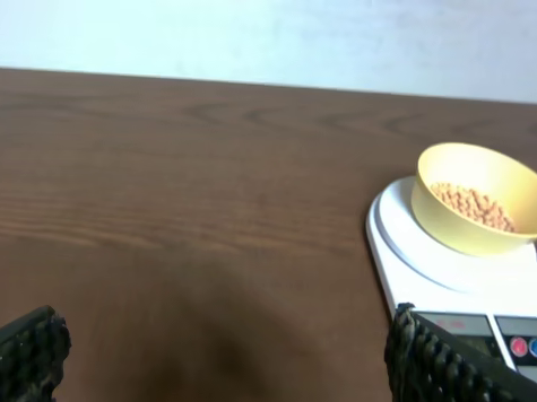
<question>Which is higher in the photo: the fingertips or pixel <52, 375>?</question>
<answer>The fingertips.</answer>
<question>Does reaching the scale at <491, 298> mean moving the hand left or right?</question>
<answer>Right.</answer>
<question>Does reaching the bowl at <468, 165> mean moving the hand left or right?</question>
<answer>Right.</answer>
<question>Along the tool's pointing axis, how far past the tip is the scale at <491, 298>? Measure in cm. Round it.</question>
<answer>17 centimeters.</answer>
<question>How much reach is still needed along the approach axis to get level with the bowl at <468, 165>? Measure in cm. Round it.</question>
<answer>27 centimeters.</answer>
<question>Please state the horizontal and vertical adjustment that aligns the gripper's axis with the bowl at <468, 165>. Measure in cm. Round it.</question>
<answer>Right by 23 centimeters; down by 5 centimeters.</answer>
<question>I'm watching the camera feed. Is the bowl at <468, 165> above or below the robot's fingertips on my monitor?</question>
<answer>Above.</answer>
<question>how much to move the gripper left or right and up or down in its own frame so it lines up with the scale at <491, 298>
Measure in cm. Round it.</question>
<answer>Right by 22 centimeters; down by 13 centimeters.</answer>
